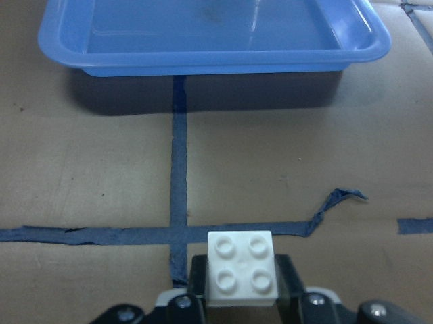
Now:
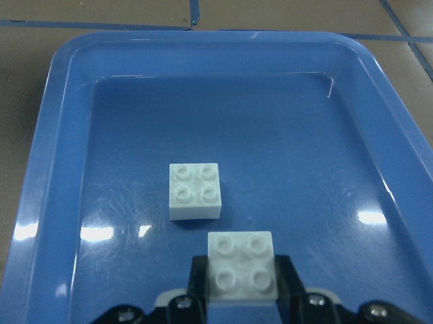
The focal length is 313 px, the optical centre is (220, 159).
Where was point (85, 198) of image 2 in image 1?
out of view
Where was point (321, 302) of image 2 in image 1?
on the gripper
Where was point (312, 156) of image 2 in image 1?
out of view
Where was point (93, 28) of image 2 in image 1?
out of view
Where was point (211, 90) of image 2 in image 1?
out of view
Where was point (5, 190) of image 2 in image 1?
out of view
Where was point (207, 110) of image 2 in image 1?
out of view
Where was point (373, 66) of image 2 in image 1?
out of view
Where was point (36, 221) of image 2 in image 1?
out of view
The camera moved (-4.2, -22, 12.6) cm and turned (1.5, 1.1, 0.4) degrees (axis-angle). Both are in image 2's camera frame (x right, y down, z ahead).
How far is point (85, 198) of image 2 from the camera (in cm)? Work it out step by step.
In image 1: out of view, so can't triangulate
Depth ≈ 20.6 cm
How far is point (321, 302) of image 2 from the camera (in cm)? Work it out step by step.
In image 1: it moves with the camera, so can't triangulate
Depth ≈ 11.0 cm
